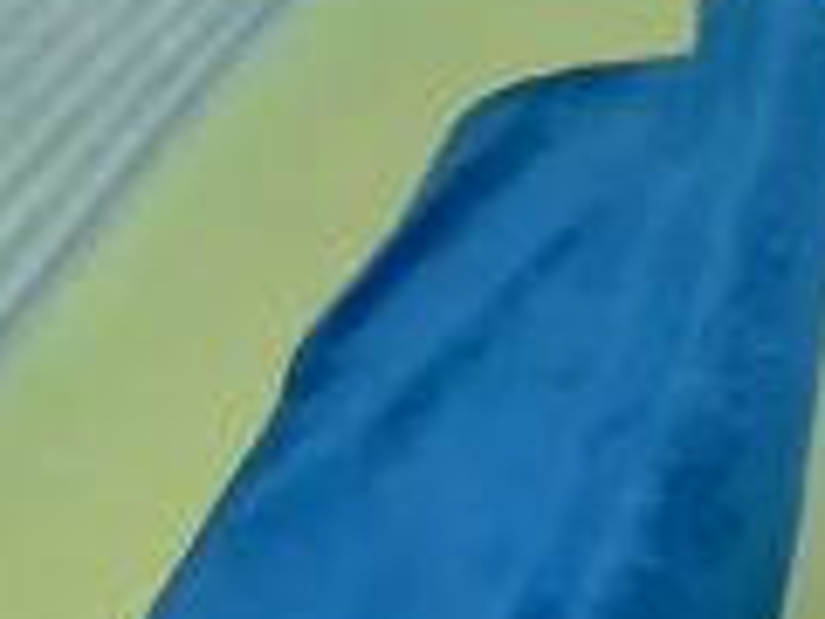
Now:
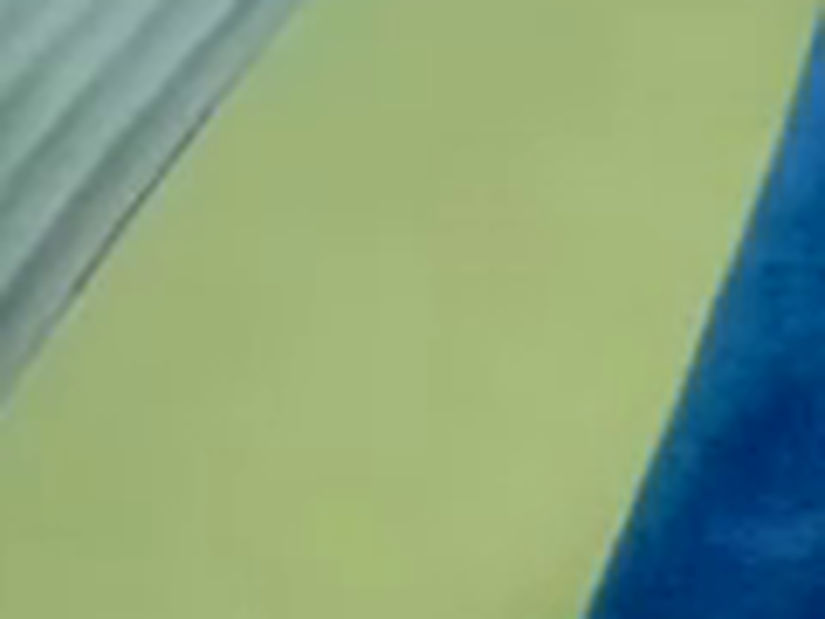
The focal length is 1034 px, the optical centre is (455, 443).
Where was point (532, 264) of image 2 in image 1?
[138, 479]
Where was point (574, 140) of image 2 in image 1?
[178, 397]
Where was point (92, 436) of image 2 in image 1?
out of view
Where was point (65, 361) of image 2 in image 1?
out of view
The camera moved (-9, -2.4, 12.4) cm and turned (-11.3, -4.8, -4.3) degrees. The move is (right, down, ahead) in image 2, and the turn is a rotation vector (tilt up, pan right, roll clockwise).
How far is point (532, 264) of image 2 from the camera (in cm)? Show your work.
In image 1: (138, 479)
Lens distortion: small
Corrected for the turn = (138, 479) rotated by (11.3, 4.8, 4.3) degrees = (233, 254)
Shift in x = 233 - 532 = -299 px
Pixels from centre = 233 - 455 = -222 px
Depth = (focal length * move right - pixels from centre * move ahead) / shift = (1034 * (-9) - (-222) * 12.4) / (-299) = (-9306 - (-2752.8)) / (-299) = -6553.2 / (-299) = 21.9 cm
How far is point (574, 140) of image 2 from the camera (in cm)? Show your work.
In image 1: (178, 397)
Lens distortion: small
Corrected for the turn = (178, 397) rotated by (11.3, 4.8, 4.3) degrees = (274, 173)
Shift in x = 274 - 574 = -300 px
Pixels from centre = 274 - 455 = -181 px
Depth = (focal length * move right - pixels from centre * move ahead) / shift = (1034 * (-9) - (-181) * 12.4) / (-300) = (-9306 - (-2244.4)) / (-300) = -7061.6 / (-300) = 23.5 cm
